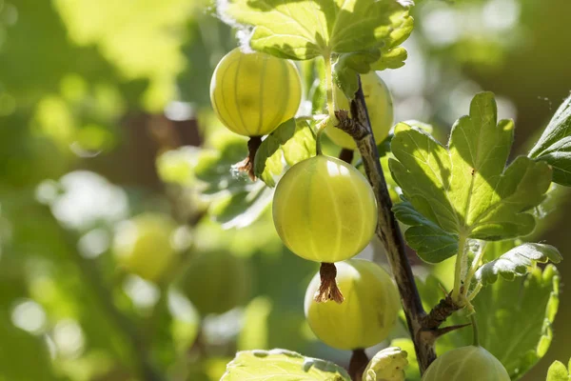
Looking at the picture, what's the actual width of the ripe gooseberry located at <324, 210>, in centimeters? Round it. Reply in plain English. I'd put it at 2 cm.
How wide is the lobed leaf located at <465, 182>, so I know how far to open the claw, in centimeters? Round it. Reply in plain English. My estimate is 3 cm.
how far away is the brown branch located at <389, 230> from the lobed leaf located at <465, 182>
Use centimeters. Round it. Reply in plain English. They're about 2 cm apart.
